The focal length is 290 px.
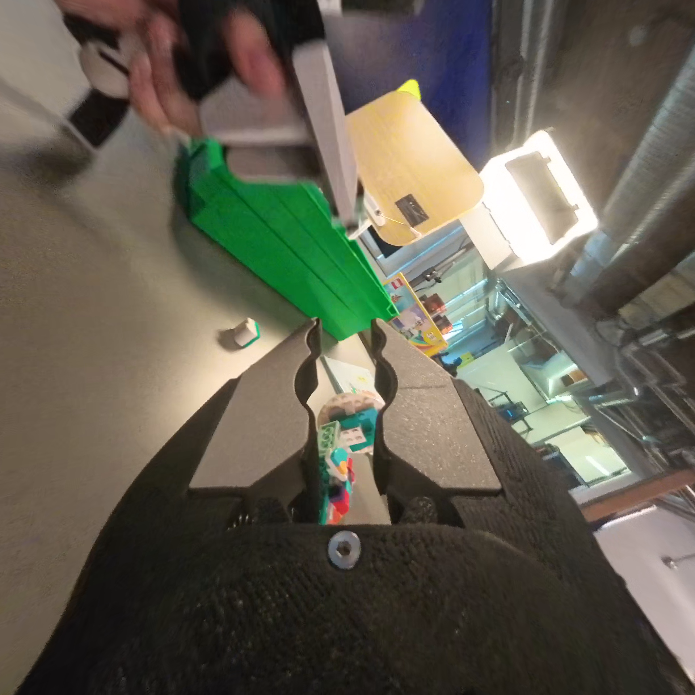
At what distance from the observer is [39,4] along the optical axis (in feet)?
0.822

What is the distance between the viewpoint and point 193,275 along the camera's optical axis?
0.736 feet

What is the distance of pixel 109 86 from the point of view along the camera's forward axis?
15.2 centimetres

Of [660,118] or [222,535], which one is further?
[660,118]

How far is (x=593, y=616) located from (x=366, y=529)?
37 millimetres

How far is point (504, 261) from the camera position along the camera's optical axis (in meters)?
0.805

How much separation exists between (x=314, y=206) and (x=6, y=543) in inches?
10.87

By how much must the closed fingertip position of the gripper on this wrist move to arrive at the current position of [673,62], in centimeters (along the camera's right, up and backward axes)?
(226.8, 196.5, -187.3)

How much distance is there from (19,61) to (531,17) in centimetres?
336.8

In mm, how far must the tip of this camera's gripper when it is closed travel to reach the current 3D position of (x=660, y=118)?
2954

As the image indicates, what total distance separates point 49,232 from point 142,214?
83 mm

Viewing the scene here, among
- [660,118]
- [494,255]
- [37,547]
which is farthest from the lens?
[660,118]

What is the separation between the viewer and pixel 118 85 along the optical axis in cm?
15.3

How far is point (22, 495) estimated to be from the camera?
87mm

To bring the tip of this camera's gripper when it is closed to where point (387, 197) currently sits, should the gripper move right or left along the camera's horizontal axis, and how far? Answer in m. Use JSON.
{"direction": "right", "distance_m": 0.082}

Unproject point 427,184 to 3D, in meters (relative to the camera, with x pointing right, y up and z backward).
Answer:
(0.165, 0.337, -0.602)

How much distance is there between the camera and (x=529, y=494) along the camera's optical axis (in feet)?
0.204

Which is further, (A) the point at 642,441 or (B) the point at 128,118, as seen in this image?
(A) the point at 642,441

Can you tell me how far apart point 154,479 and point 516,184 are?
0.669 m

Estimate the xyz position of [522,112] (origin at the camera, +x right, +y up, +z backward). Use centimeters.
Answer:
(168.2, 226.3, -280.3)

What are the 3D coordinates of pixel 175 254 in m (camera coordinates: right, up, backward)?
(-0.130, 0.070, -0.220)

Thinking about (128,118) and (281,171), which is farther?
(128,118)

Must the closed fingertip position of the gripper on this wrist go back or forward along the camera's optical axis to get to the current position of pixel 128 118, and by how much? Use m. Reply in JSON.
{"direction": "forward", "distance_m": 0.121}

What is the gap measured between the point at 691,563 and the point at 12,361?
26.124ft

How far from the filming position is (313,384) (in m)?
0.109

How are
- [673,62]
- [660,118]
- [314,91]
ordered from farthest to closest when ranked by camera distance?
[673,62] → [660,118] → [314,91]

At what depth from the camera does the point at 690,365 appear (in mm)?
3351
